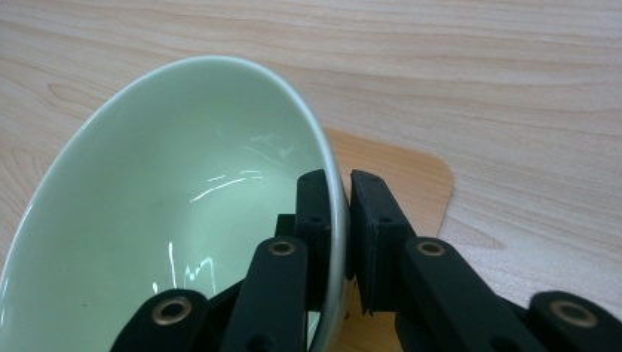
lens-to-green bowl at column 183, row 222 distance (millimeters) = 168
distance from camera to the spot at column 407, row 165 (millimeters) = 148
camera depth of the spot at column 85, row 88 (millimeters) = 239
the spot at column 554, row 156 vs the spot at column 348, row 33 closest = spot at column 554, row 156
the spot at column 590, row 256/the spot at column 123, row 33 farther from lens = spot at column 123, row 33
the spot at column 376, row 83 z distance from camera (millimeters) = 170
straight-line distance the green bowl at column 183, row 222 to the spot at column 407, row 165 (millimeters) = 116
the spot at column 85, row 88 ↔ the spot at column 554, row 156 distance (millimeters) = 296
